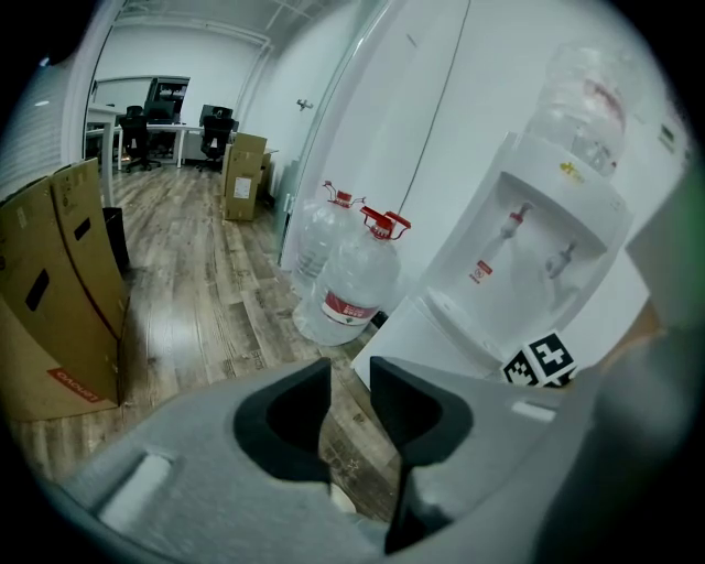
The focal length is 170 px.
Q: distance between point (x=204, y=323) and point (x=253, y=362)? Answer in cm. Leave out the unit. Answer: 25
what is distance of point (x=389, y=270) to the camera
Answer in cm. Leave out the unit. Answer: 51
Which has the larger depth value, point (x=424, y=226) or point (x=388, y=249)? Answer: point (x=424, y=226)
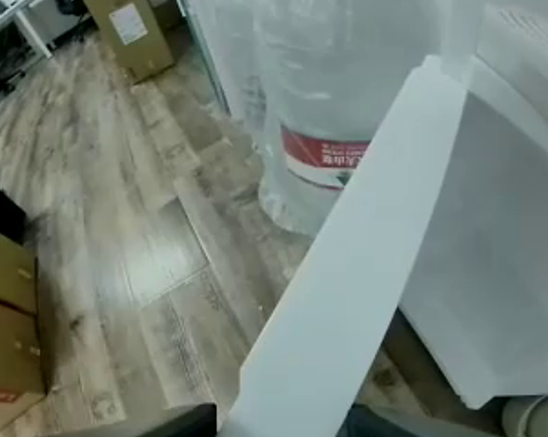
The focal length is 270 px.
Q: distance between point (x=324, y=110) and point (x=275, y=117)? Answer in cm. Leave out the unit. Answer: 11
what is distance of point (x=334, y=48) to the camera
Answer in cm. Leave out the unit. Answer: 28
Which has the larger depth value, point (x=115, y=330) or point (x=190, y=48)? Answer: point (x=190, y=48)
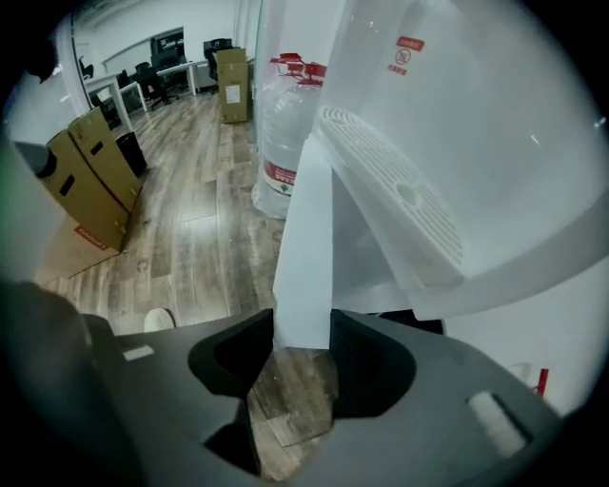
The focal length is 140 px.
Q: distance between point (x=414, y=226) and point (x=321, y=281)? Answer in cm. Leave out the unit. Answer: 7
what is distance of point (x=400, y=246) to the camera
Answer in cm. Leave out the unit. Answer: 10
Which has the larger depth value, point (x=414, y=226) or point (x=326, y=284)? Answer: point (x=326, y=284)
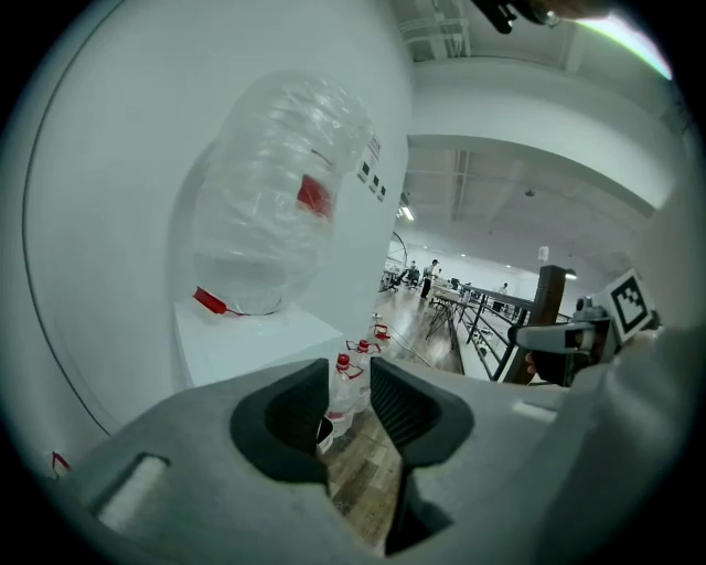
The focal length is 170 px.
Q: distance between point (x=349, y=361) and point (x=343, y=428)? Answer in cm. Leave out the unit. Answer: 40
what is distance of point (x=349, y=361) to the camera
Answer in cm. Leave out the unit. Answer: 80
Which has the larger depth value, point (x=377, y=409) or point (x=388, y=224)? Answer: point (x=388, y=224)
